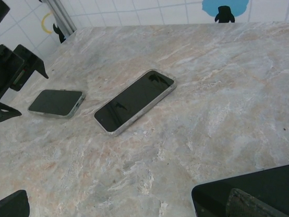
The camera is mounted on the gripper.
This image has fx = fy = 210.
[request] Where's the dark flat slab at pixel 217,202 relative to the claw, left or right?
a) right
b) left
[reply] a
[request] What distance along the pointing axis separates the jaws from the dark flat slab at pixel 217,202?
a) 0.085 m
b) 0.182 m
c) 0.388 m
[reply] a
